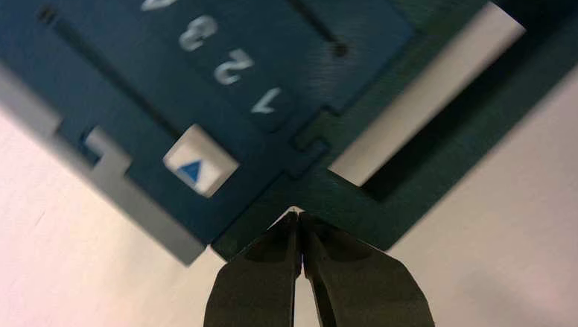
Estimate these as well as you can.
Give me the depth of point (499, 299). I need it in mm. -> 221 mm
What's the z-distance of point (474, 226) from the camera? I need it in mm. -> 212 mm
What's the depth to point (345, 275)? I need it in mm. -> 81 mm
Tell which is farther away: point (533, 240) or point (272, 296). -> point (533, 240)
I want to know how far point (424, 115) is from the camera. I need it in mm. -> 195 mm
